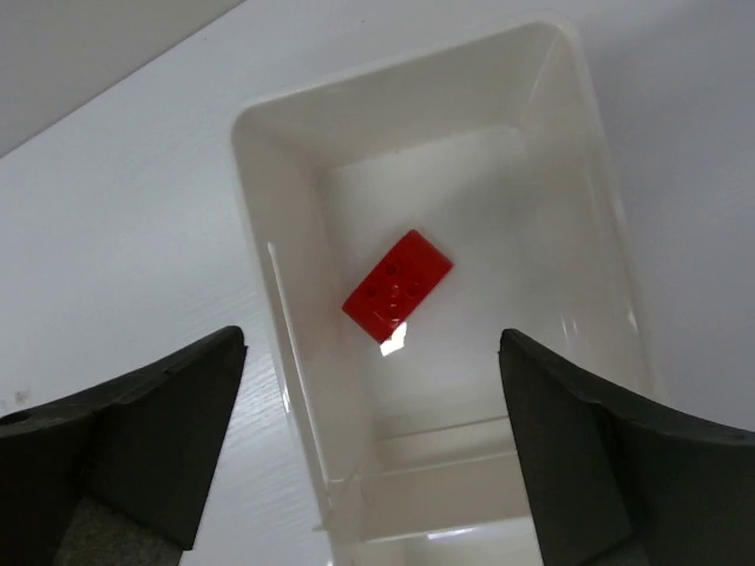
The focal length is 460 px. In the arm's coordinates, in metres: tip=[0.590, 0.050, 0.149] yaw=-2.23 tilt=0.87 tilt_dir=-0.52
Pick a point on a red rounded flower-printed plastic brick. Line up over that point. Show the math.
Red rounded flower-printed plastic brick: at (413, 268)
Going straight down, the gripper lands at: (410, 312)
Offset right in the picture ~ 0.002 m
Offset up in the picture ~ 0.024 m
Picture right, in the arm's axes = (cos(yaw), sin(yaw)) = (cos(-2.23), sin(-2.23)) = (-0.612, -0.790)
Picture up, in the arm's axes = (-sin(yaw), cos(yaw)) = (0.790, -0.612)
Move = offset right * picture right + offset up * picture up = 0.002 * (-0.612, -0.790) + 0.024 * (0.790, -0.612) = (0.018, -0.016) m
New position = tip + move = (0.590, 0.050) + (0.018, -0.016) = (0.608, 0.034) m
Length of the move = sqrt(0.018**2 + (-0.016)**2) = 0.024 m
Lined up before the move (within 0.02 m)? 0.024 >= 0.02, so no
